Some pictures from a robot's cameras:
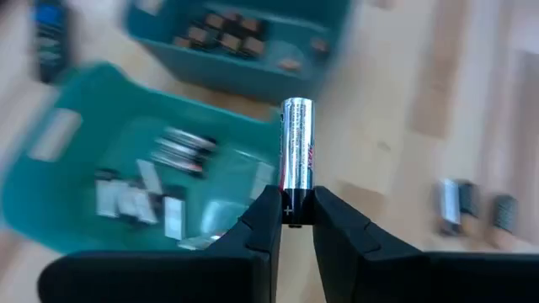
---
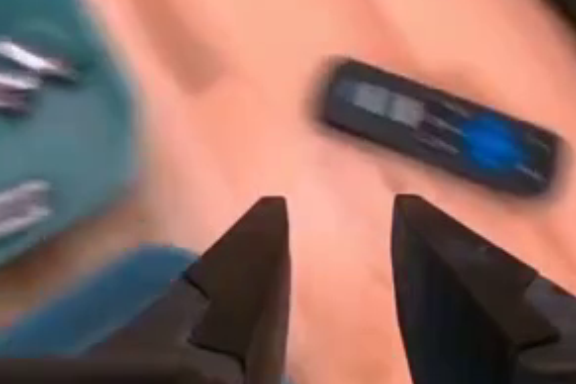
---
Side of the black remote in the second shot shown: right.
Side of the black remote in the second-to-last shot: left.
